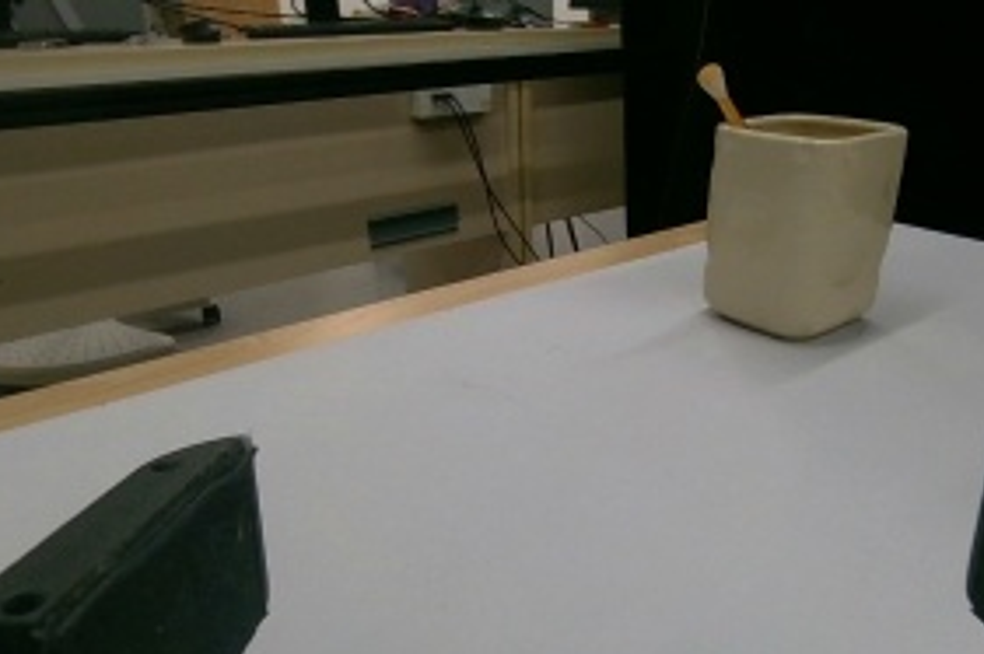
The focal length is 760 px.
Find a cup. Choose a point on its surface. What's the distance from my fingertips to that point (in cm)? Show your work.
Where the fingertips would meet: at (597, 470), depth ≈ 11.4 cm
Cup: at (807, 169), depth ≈ 37.2 cm
Ahead = object depth − fingertip depth = 37.2 − 11.4 = 25.8 cm
Right of the fingertips ≈ 12.5 cm
Down from the fingertips ≈ -13.1 cm
Total distance = √(ahead² + right² + down²) = √(25.8² + 12.5² + (-13.1)²) = 31.5 cm
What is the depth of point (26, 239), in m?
1.198
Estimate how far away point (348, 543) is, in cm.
27.3
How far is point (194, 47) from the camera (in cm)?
123.3
